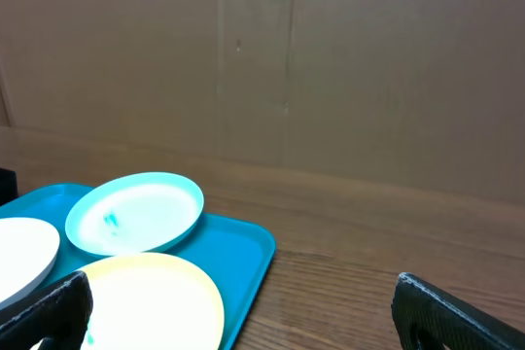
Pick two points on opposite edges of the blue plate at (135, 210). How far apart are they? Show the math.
Actual span ~ 18.1 cm
Edges: (65, 220), (202, 207)
Span in the image = sqrt((202 - 65)**2 + (220 - 207)**2) = 138 px
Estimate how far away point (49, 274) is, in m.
0.359
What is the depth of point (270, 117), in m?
0.620
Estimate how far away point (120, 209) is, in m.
0.471
